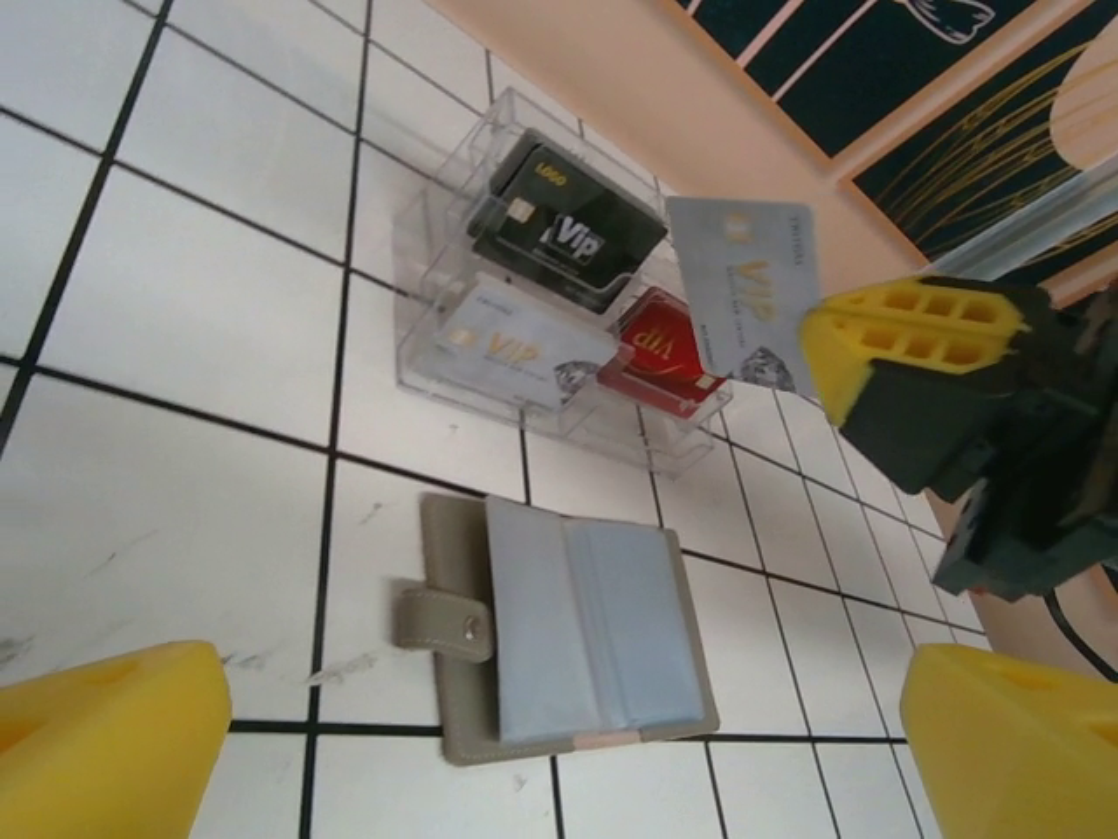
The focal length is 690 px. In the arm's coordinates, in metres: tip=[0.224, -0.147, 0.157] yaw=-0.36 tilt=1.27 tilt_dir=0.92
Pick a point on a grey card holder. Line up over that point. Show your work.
Grey card holder: at (444, 619)
Spot straight below the gripper: (177, 823)
Offset right in the picture ≈ 0.064 m
Offset up in the picture ≈ 0.070 m
Picture right, in the arm's axes = (cos(yaw), sin(yaw)) = (cos(-0.36), sin(-0.36)) = (0.936, -0.352)
Picture up, in the arm's axes = (-sin(yaw), cos(yaw)) = (0.352, 0.936)
Move = offset right × picture right + offset up × picture up = 0.064 × (0.936, -0.352) + 0.070 × (0.352, 0.936) = (0.085, 0.043) m
Target = tip + move = (0.224, -0.147) + (0.085, 0.043) = (0.309, -0.104) m
Distance to move = √(0.085² + 0.043²) = 0.095 m
Already lined up (within 0.02 m)? 0.095 ≥ 0.02, so no
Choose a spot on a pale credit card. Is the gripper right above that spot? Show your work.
Pale credit card: at (746, 252)
Spot straight below the gripper: (177, 823)
Offset right in the picture ≈ 0.081 m
Offset up in the picture ≈ 0.163 m
Picture right, in the arm's axes = (cos(yaw), sin(yaw)) = (cos(-0.36), sin(-0.36)) = (0.936, -0.352)
Picture up, in the arm's axes = (-sin(yaw), cos(yaw)) = (0.352, 0.936)
Move = offset right × picture right + offset up × picture up = 0.081 × (0.936, -0.352) + 0.163 × (0.352, 0.936) = (0.133, 0.124) m
Target = tip + move = (0.224, -0.147) + (0.133, 0.124) = (0.357, -0.023) m
Distance to move = √(0.133² + 0.124²) = 0.182 m
Lined up (within 0.02 m)? 0.182 ≥ 0.02, so no
